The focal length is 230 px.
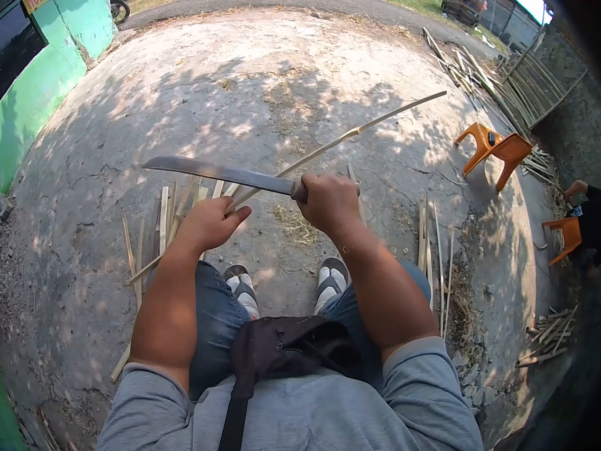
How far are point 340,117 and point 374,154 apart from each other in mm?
265

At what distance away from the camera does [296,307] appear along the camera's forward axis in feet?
2.464

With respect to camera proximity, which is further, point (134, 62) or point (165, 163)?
point (134, 62)

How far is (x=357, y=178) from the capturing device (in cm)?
93.0

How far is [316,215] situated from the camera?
373mm

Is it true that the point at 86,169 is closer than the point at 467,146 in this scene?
Yes

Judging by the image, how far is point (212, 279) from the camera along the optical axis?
1.256 ft

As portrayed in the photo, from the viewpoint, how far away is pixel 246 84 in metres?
1.079

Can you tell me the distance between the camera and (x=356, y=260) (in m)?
0.340

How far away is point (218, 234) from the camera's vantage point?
0.339 metres

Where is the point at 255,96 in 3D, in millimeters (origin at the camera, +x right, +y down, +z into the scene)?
(-219, -666, 1040)

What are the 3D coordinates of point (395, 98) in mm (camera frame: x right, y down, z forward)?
(593, -767, 1168)

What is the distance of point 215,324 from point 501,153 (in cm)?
141.3

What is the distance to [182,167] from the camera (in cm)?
35.8

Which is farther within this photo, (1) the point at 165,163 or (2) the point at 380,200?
(2) the point at 380,200

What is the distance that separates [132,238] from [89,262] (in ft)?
0.754

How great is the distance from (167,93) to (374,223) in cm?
128.9

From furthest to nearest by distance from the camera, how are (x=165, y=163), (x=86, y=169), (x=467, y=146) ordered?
1. (x=467, y=146)
2. (x=86, y=169)
3. (x=165, y=163)

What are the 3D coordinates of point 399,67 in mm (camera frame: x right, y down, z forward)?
(783, -1190, 1330)

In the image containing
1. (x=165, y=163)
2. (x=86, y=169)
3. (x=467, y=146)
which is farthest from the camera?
(x=467, y=146)

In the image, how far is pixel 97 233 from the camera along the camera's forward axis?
2.138 feet

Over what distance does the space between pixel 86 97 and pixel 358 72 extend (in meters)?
2.034

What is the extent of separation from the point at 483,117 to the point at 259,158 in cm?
187.2
